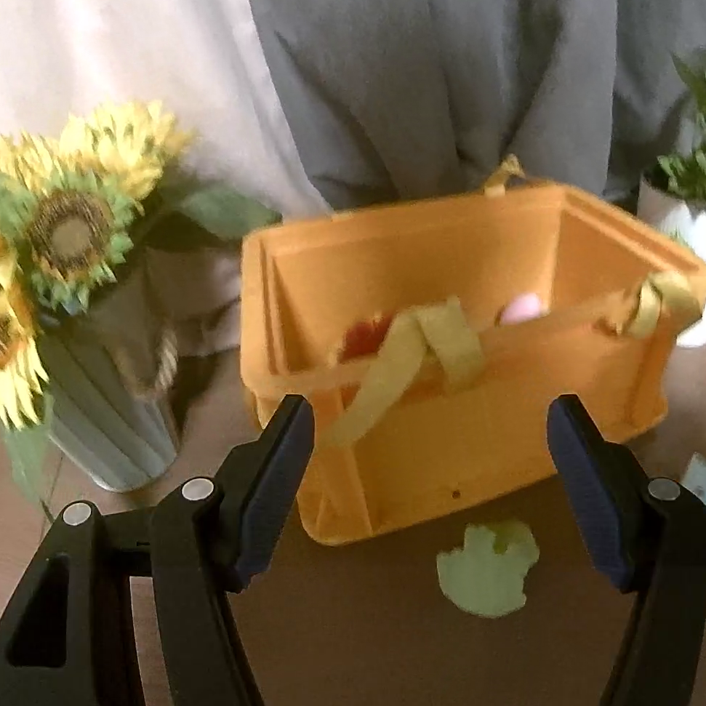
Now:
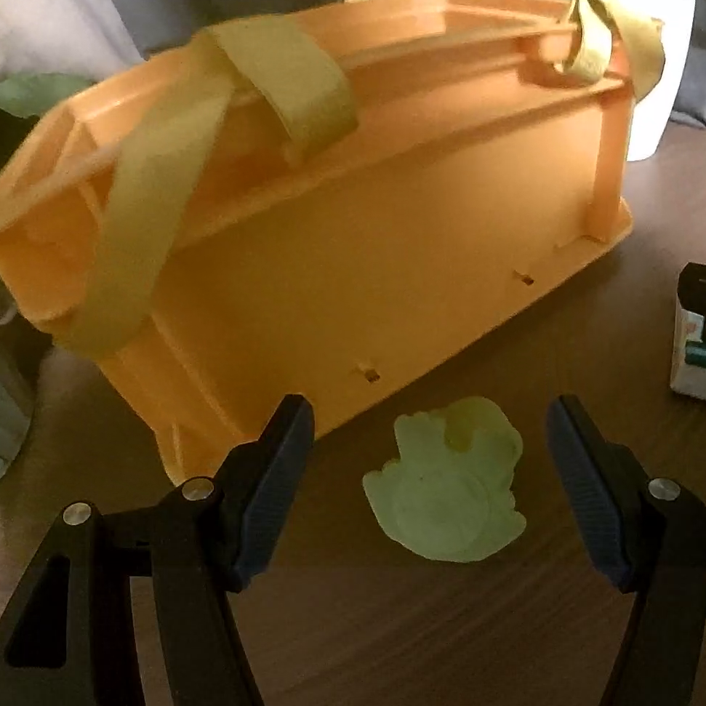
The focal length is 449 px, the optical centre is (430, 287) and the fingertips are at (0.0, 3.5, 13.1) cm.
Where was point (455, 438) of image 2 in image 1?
[499, 545]
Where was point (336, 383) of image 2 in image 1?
[432, 494]
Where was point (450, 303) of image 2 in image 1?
[517, 455]
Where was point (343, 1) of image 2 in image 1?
[484, 193]
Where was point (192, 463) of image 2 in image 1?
[324, 526]
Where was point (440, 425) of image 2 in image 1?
[492, 536]
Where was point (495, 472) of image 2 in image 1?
[518, 568]
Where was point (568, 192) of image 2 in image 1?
[617, 389]
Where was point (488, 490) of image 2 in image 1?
[512, 577]
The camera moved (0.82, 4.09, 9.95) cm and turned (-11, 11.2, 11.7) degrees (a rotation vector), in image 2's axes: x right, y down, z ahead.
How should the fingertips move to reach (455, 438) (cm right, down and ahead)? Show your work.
Same point in image 1: (499, 545)
Lens distortion: too large to triangulate
Depth ≈ 14.2 cm
Right of the camera ≈ 0.8 cm
Down from the camera ≈ 5.0 cm
Offset = (right, down, depth) - fingertips = (0.8, 5.0, 14.2) - (0.0, 3.5, 13.1) = (0.8, 1.5, 1.1) cm
Between the fingers? maybe
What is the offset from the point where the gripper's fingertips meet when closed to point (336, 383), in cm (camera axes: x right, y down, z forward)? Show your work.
Same point in image 1: (432, 494)
Lens distortion: too large to triangulate
Depth ≈ 18.5 cm
Right of the camera ≈ -4.0 cm
Down from the camera ≈ 4.1 cm
Offset = (right, down, depth) - fingertips = (-4.0, 4.1, 18.5) - (0.0, 3.5, 13.1) = (-4.0, 0.6, 5.4) cm
Between the fingers? no
